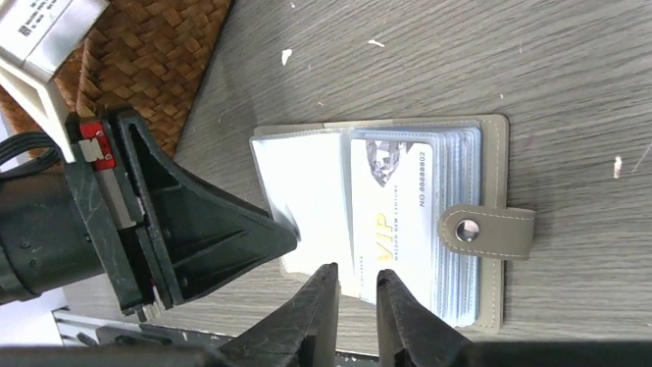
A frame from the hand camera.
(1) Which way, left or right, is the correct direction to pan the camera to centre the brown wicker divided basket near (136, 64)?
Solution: Left.
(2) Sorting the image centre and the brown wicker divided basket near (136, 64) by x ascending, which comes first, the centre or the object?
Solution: The object.
